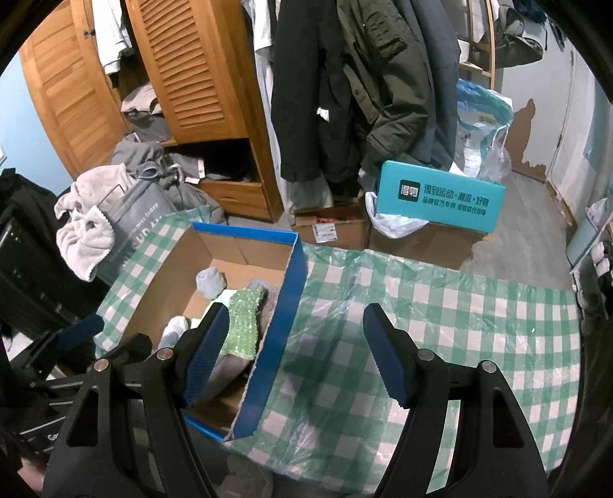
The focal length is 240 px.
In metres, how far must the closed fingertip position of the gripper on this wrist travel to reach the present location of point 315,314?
0.264

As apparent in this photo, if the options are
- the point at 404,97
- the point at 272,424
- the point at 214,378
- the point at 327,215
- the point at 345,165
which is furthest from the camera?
the point at 327,215

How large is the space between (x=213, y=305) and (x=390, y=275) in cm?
35.0

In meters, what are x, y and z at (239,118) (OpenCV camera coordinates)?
(-0.186, -0.418, 0.669)

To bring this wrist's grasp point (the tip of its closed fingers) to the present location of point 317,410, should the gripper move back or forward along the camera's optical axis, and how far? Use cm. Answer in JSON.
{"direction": "forward", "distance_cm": 14.3}

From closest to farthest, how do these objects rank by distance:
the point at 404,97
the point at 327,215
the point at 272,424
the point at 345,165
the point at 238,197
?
the point at 272,424 < the point at 404,97 < the point at 345,165 < the point at 327,215 < the point at 238,197

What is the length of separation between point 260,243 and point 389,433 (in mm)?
371

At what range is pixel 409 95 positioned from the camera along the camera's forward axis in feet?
1.237

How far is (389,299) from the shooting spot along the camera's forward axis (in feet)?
1.211

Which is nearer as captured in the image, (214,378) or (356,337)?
(214,378)

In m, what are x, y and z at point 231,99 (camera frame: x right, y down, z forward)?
(-0.203, -0.464, 0.617)

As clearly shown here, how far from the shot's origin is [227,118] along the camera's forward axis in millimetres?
681

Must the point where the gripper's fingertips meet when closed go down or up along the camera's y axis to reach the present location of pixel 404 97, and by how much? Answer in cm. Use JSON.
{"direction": "up", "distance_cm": 35.2}

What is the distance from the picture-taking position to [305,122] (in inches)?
21.45

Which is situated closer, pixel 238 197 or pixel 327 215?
pixel 327 215

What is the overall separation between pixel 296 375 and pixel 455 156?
585 mm

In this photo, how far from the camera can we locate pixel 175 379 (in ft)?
0.209

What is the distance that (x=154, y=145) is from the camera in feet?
2.537

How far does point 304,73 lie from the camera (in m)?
0.457

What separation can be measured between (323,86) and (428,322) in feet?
1.883

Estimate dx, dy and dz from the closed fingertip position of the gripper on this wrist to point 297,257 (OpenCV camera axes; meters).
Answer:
(0.000, -0.022, 0.228)

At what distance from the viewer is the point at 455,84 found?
0.318 metres

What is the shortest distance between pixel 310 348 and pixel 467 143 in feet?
1.894

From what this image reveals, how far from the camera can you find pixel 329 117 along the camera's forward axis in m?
0.541

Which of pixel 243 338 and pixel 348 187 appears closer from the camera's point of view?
pixel 243 338

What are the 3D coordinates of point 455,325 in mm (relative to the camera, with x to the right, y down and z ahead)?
(271, 132, 322)

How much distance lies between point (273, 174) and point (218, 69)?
0.467 metres
